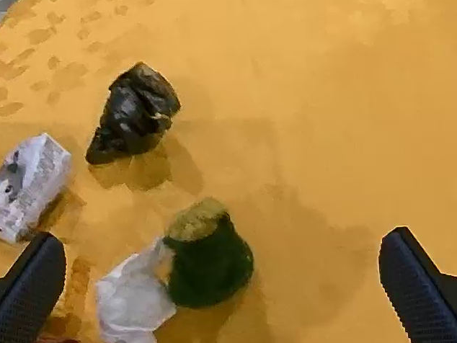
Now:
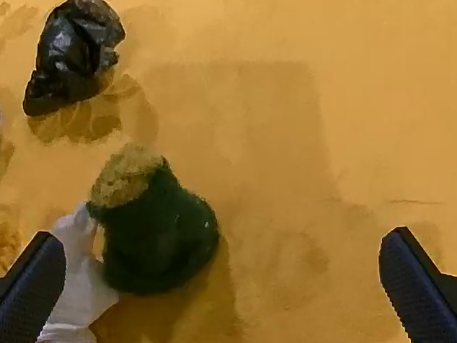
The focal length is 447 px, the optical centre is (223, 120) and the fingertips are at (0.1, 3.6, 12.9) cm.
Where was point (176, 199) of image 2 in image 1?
[231, 238]
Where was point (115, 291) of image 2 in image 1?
[174, 304]
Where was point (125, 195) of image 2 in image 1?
[203, 232]
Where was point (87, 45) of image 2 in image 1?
[147, 112]
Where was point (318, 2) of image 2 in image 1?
[332, 84]
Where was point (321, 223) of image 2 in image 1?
[332, 262]
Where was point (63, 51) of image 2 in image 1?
[128, 115]
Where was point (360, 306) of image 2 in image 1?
[366, 324]
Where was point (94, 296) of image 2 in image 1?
[161, 307]
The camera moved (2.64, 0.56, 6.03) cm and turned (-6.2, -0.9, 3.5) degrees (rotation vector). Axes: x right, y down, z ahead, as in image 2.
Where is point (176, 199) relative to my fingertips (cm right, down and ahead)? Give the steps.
In image 1: (231, 238)
Lens distortion: small
Without the rotation = (231, 238) rotated by (6.2, 0.9, -3.5) degrees = (243, 187)
Parallax in x = 243 - 176 = 67 px
Pixels from centre = 243 - 223 = 20 px
Depth = (focal length · move right - pixels from centre · move ahead) / parallax = (447 · 2.64 - 20 · 6.03) / 67 = (1180.08 - 120.6) / 67 = 1059.48 / 67 = 15.8 cm
Right of the camera = (x - centre x) · depth / focal length = (176 - 223) · 15.8 / 447 = -1.7 cm
Down from the camera = (y - centre y) · depth / focal length = (199 - 120) · 15.8 / 447 = 2.8 cm
Offset = (right, down, depth) - fingertips = (-1.7, 2.8, 15.8) - (0.1, 3.6, 12.9) = (-1.8, -0.8, 2.9) cm
Between the fingers? no
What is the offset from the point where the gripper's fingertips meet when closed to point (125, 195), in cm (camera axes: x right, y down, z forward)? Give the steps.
In image 1: (203, 232)
Lens distortion: small
Without the rotation = (203, 232) rotated by (6.2, 0.9, -3.5) degrees = (216, 183)
Parallax in x = 216 - 125 = 91 px
Pixels from centre = 216 - 223 = -7 px
Depth = (focal length · move right - pixels from centre · move ahead) / parallax = (447 · 2.64 - (-7) · 6.03) / 91 = (1180.08 - (-42.21)) / 91 = 1222.29 / 91 = 13.4 cm
Right of the camera = (x - centre x) · depth / focal length = (125 - 223) · 13.4 / 447 = -2.9 cm
Down from the camera = (y - centre y) · depth / focal length = (195 - 120) · 13.4 / 447 = 2.2 cm
Offset = (right, down, depth) - fingertips = (-2.9, 2.2, 13.4) - (0.1, 3.6, 12.9) = (-3.0, -1.4, 0.5) cm
Between the fingers? maybe
